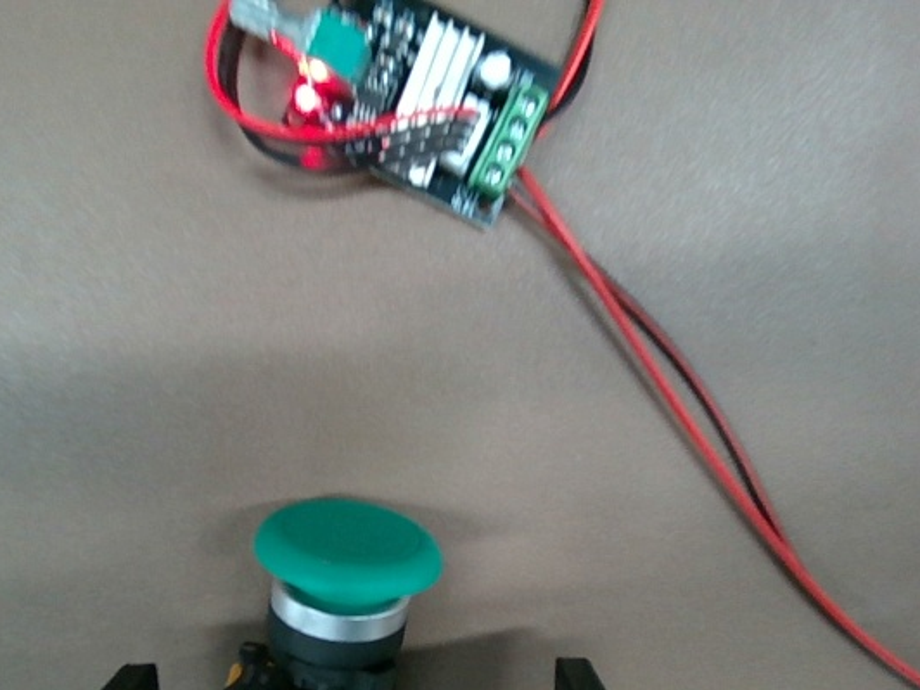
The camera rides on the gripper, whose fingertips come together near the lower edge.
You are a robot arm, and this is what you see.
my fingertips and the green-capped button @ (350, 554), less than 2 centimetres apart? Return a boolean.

False

